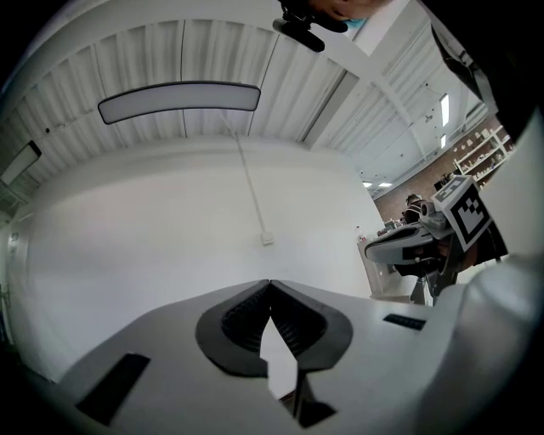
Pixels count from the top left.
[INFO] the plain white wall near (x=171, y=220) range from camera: 77 cm
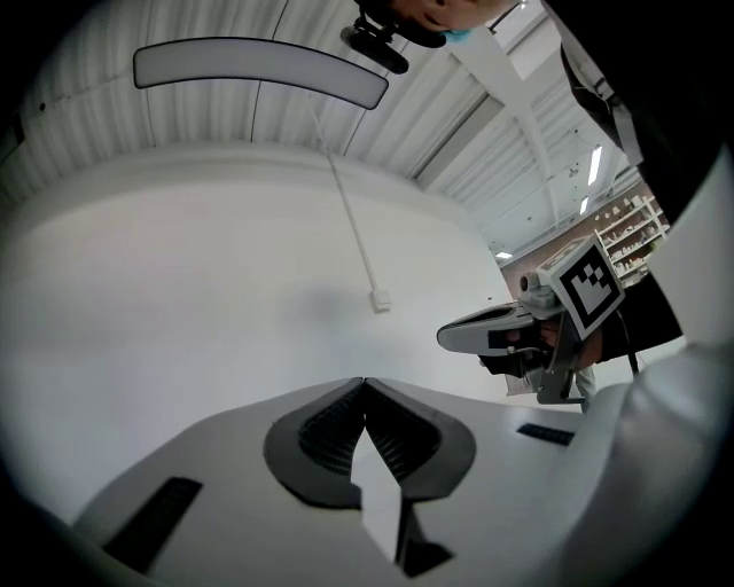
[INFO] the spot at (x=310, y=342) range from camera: 57 cm
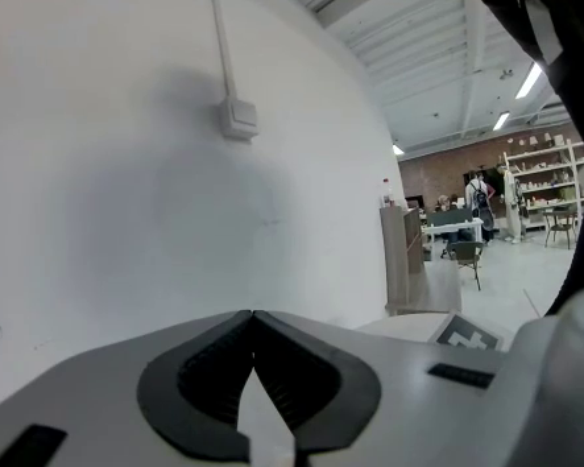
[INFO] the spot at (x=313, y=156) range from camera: 69 cm
